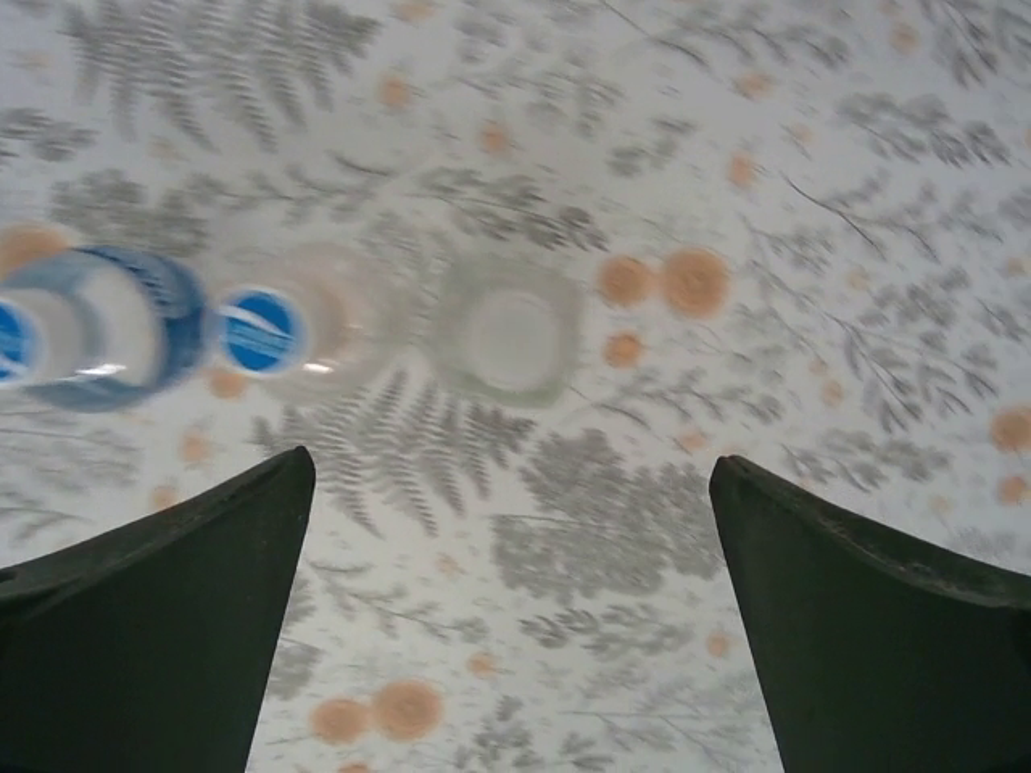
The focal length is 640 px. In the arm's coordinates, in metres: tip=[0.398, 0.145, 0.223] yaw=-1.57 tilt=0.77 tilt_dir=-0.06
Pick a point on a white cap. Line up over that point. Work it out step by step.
White cap: pixel (41, 326)
Going straight down, the gripper lands at: (496, 382)
Error right in the image ≈ -0.141 m
Error up in the image ≈ 0.033 m
Image right, in the arm's axes = (cos(yaw), sin(yaw)) = (cos(-1.57), sin(-1.57)) = (0.001, -1.000)
Image up, in the arm's axes = (-sin(yaw), cos(yaw)) = (1.000, 0.001)
Move = error right × image right + error up × image up = -0.141 × (0.001, -1.000) + 0.033 × (1.000, 0.001) = (0.033, 0.141) m
Target = tip + move = (0.398, 0.145) + (0.033, 0.141) = (0.431, 0.286) m
Length of the move = √(0.033² + 0.141²) = 0.145 m
Lined up already (within 0.02 m)? 0.145 ≥ 0.02, so no
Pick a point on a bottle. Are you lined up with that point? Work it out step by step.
Bottle: pixel (102, 322)
Going straight down, the gripper lands at: (496, 382)
Error right in the image ≈ -0.134 m
Error up in the image ≈ 0.034 m
Image right, in the arm's axes = (cos(yaw), sin(yaw)) = (cos(-1.57), sin(-1.57)) = (0.001, -1.000)
Image up, in the arm's axes = (-sin(yaw), cos(yaw)) = (1.000, 0.001)
Move = error right × image right + error up × image up = -0.134 × (0.001, -1.000) + 0.034 × (1.000, 0.001) = (0.034, 0.134) m
Target = tip + move = (0.398, 0.145) + (0.034, 0.134) = (0.432, 0.279) m
Length of the move = √(0.034² + 0.134²) = 0.138 m
Lined up (within 0.02 m)? 0.138 ≥ 0.02, so no
